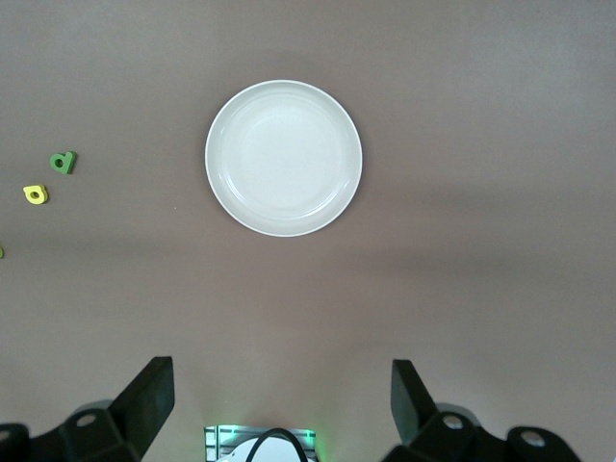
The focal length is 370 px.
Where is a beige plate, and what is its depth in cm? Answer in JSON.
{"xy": [285, 157], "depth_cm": 48.5}
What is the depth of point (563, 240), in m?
0.531
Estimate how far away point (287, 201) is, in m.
0.507
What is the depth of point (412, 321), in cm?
57.6
